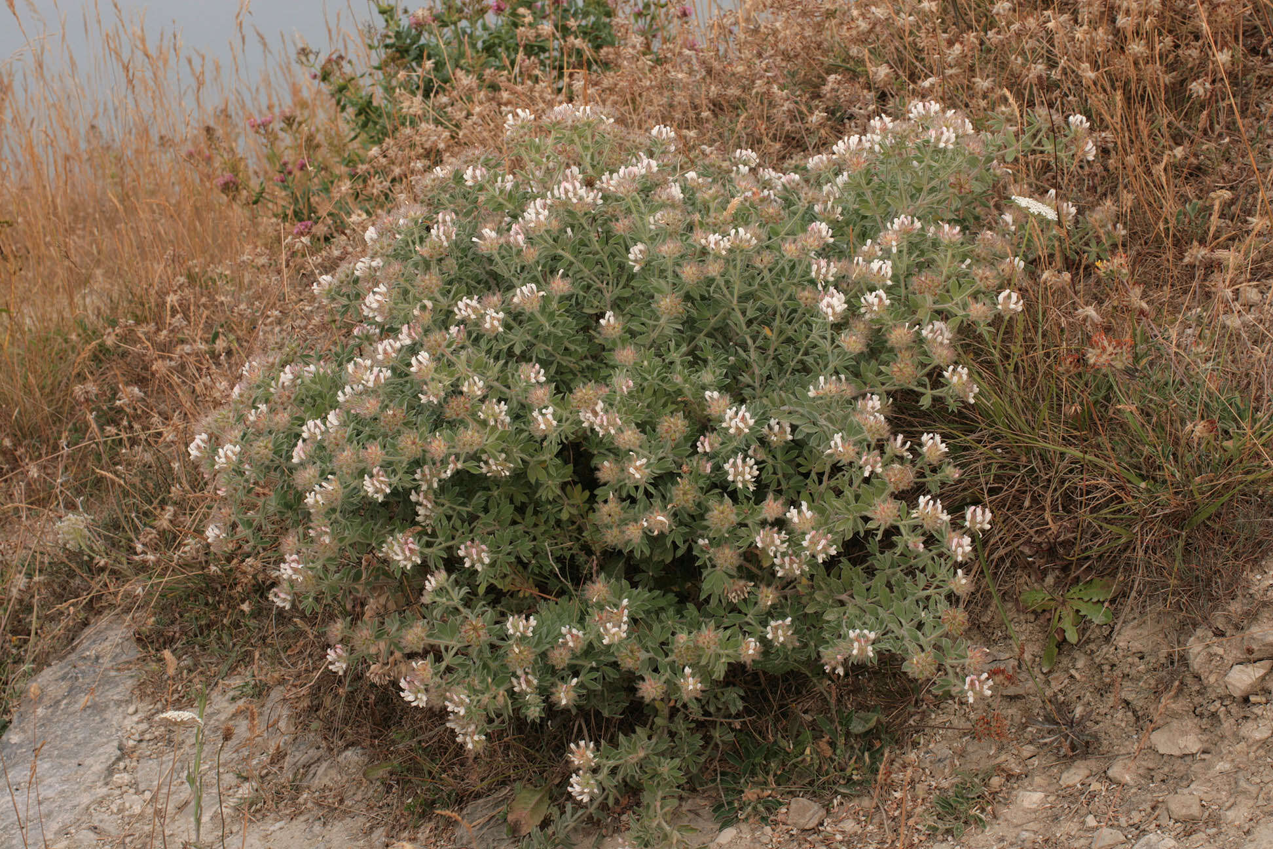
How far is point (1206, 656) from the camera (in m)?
2.537
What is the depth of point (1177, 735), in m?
2.473
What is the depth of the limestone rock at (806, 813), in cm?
263.7
